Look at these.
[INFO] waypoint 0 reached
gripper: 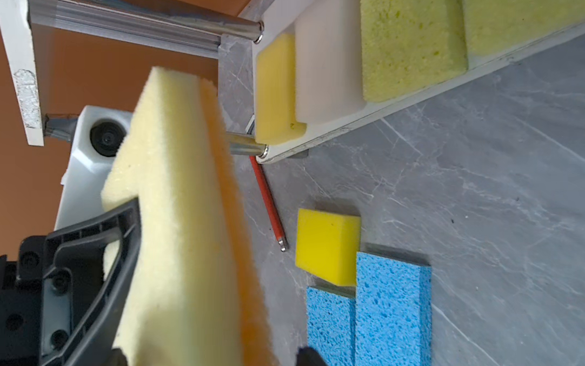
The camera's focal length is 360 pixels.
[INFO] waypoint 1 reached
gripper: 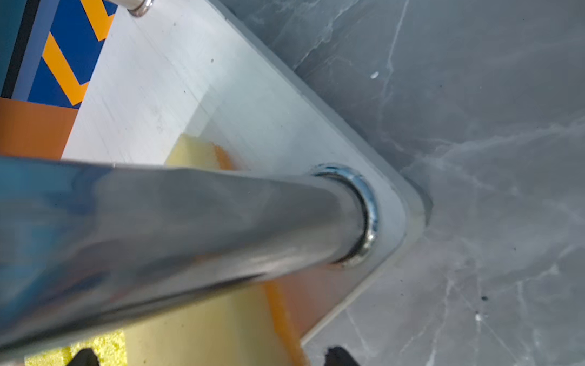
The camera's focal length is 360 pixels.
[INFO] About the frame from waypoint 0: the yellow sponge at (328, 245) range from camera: 43.7 cm
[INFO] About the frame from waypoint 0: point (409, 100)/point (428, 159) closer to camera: point (409, 100)
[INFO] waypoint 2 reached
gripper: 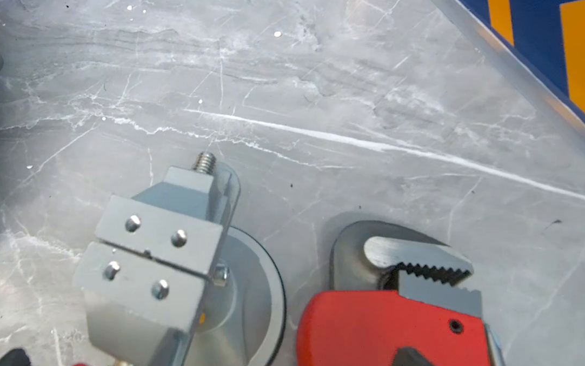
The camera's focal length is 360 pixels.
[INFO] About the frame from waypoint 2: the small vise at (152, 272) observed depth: 9.4 cm
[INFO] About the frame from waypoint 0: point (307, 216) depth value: 47.2 cm
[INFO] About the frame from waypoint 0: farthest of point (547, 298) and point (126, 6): point (126, 6)
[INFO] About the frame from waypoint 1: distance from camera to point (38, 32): 29.2 cm
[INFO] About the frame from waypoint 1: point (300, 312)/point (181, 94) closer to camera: point (300, 312)
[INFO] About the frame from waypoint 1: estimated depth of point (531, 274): 15.7 cm
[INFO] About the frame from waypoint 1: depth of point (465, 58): 16.6 cm
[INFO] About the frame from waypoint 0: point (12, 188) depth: 60.3 cm
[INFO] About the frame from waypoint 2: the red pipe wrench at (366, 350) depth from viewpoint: 14.7 cm
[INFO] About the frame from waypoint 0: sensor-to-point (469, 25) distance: 25.4 cm
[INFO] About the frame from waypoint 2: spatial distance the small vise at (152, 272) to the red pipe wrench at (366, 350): 8.9 cm
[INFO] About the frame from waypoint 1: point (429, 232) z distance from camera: 17.4 cm
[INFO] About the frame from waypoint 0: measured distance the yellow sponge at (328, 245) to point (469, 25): 25.2 cm
